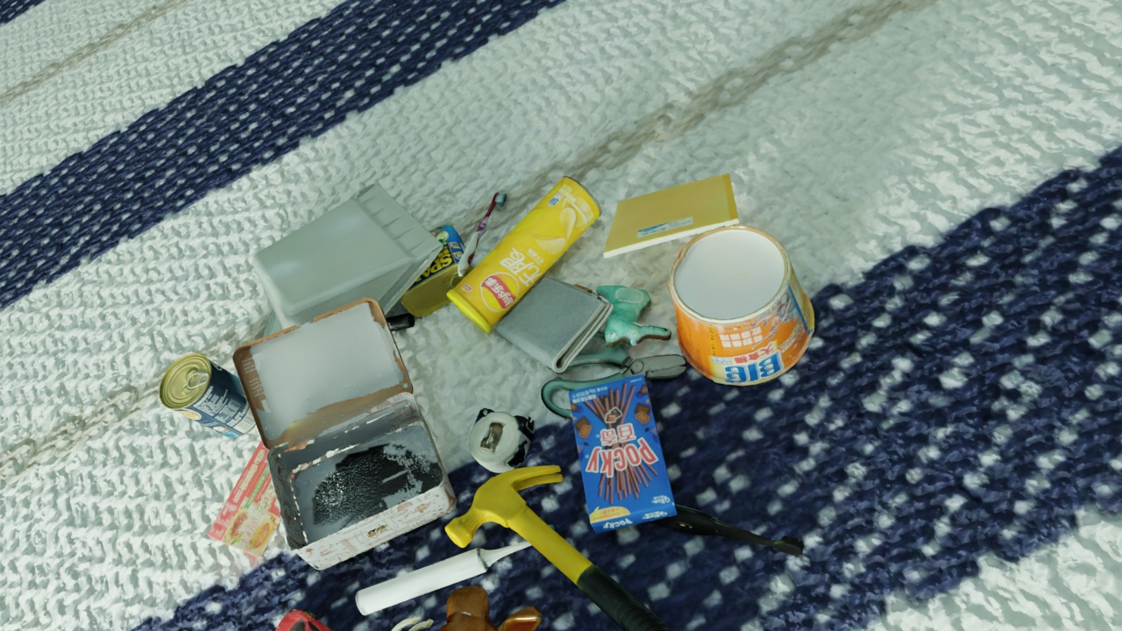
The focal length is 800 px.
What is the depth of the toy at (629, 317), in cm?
92.3
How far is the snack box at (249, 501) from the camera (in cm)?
95.5
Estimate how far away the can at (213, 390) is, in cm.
103.3
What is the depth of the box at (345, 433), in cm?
90.9
